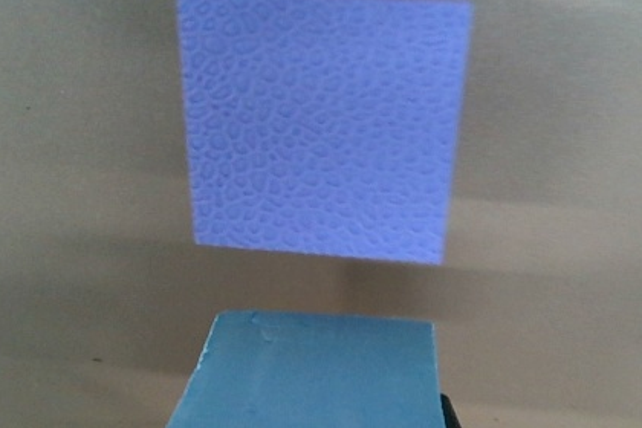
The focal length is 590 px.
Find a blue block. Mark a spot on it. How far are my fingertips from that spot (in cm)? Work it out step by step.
Where the fingertips would meet: pixel (317, 425), depth ≈ 16.4 cm
Blue block: pixel (324, 81), depth ≈ 12.2 cm
Forward = object depth - fingertip depth = 12.2 - 16.4 = -4.2 cm
Right of the fingertips ≈ 0.4 cm
Down from the fingertips ≈ -8.6 cm
Total distance = √(forward² + right² + down²) = √((-4.2)² + 0.4² + (-8.6)²) = 9.6 cm
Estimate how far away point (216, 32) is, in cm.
12.1
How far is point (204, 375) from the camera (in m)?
0.14
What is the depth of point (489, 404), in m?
0.24
